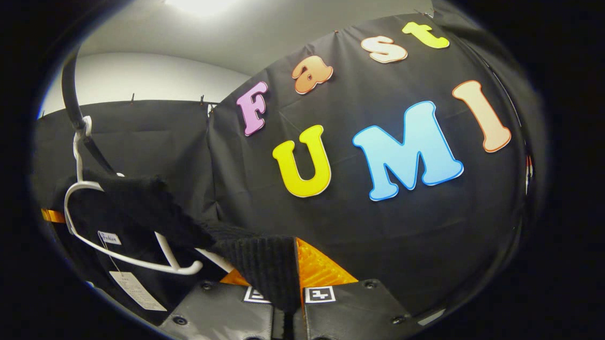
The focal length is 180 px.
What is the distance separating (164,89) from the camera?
1.276m

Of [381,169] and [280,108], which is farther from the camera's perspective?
[280,108]

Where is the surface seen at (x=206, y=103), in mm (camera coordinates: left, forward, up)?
(774, 1155, 617)

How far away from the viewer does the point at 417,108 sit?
46.0cm

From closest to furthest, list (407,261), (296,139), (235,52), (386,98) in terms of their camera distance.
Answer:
(407,261)
(386,98)
(296,139)
(235,52)

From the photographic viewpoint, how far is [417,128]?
0.465 m

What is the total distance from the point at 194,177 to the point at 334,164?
0.892m

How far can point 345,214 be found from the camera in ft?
1.995

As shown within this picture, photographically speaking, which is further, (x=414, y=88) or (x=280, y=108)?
(x=280, y=108)

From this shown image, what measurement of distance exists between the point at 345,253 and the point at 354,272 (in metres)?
0.100

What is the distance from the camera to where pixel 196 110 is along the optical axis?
106.7cm

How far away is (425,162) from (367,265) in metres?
0.460

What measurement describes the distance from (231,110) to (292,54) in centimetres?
59.8

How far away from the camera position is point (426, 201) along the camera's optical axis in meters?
0.437

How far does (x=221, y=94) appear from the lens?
1961mm

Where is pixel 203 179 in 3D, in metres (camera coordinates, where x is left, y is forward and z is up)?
(0.665, 1.020, -0.076)

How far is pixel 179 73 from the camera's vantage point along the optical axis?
1423mm
